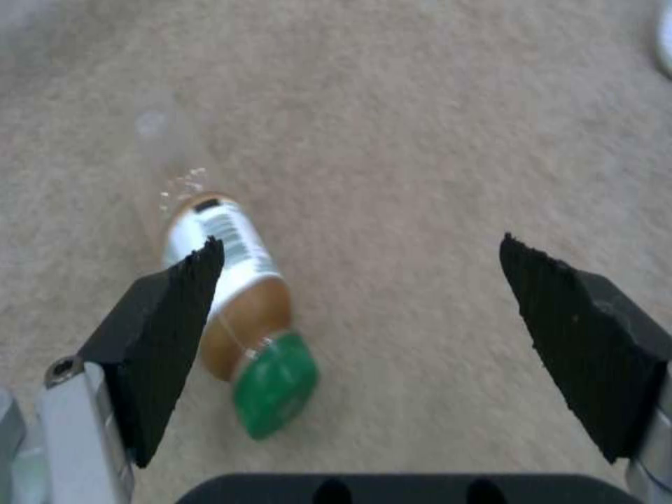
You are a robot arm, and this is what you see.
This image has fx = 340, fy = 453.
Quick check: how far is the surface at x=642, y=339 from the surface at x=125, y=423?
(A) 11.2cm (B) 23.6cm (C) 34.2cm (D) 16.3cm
(A)
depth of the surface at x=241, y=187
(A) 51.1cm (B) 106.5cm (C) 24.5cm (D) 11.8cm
(C)
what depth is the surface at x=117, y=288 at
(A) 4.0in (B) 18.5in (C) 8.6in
(C)
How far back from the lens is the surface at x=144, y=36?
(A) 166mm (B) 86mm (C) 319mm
(C)
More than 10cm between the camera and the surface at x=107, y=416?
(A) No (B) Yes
(A)
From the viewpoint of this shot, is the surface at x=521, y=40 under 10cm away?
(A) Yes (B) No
(B)
